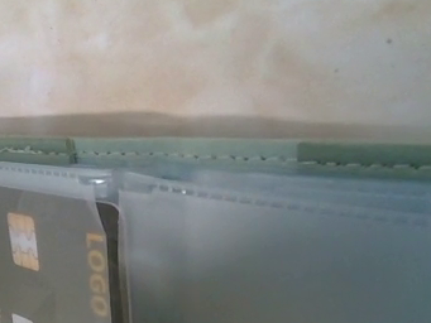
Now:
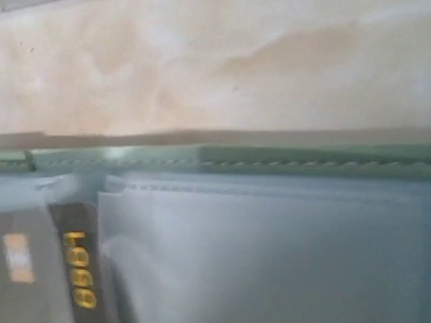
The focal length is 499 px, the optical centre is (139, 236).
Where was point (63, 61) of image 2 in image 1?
[138, 10]
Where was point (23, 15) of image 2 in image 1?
out of view
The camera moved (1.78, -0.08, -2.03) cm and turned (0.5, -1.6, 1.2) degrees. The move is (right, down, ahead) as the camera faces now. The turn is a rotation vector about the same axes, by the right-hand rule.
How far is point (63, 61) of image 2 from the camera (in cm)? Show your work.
Match in image 1: (138, 10)
Lens distortion: small
Corrected for the turn = (138, 10) rotated by (-0.5, 1.6, -1.2) degrees = (147, 15)
Shift in x = 147 - 63 = 84 px
Pixels from centre = 147 - 139 = 8 px
Depth = (focal length * move right - pixels from centre * move ahead) / shift = (499 * 1.78 - 8 * (-2.03)) / 84 = (888.22 - (-16.24)) / 84 = 904.46 / 84 = 10.8 cm
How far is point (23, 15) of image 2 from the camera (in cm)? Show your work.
Match in image 1: out of view, so can't triangulate
Depth ~ 11.1 cm
